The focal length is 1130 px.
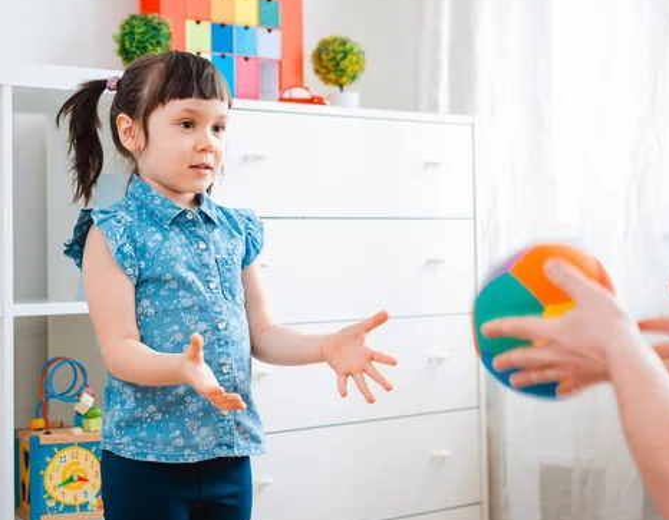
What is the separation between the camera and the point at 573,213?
8.93ft

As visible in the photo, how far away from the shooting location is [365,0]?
317 centimetres

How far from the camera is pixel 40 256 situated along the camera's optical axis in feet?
8.32

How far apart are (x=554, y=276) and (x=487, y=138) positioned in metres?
1.82

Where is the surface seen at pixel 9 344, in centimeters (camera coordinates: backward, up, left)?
(-207, -15, 60)

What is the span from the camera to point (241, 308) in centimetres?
173

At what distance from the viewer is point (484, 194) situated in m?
2.82

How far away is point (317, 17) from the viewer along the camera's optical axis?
10.1ft

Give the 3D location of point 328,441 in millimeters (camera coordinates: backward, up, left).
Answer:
(-2474, -397, 14)

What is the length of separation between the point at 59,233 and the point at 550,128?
3.83 feet

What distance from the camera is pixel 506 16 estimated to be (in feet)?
9.18

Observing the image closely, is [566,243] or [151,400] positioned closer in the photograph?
[566,243]

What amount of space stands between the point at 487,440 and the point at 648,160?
0.81 meters

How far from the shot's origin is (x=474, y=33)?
286cm

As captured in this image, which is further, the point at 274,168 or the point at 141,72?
the point at 274,168

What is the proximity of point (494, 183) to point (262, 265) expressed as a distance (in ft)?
2.47

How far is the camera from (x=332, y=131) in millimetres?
2488

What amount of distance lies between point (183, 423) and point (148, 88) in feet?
1.65

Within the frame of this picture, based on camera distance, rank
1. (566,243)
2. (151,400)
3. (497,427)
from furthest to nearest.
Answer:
1. (497,427)
2. (151,400)
3. (566,243)

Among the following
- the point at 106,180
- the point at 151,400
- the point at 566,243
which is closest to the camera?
the point at 566,243

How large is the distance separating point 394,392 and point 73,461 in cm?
77

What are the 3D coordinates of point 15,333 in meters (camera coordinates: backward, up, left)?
(-2.50, -0.16, 0.71)

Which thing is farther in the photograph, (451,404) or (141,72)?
(451,404)
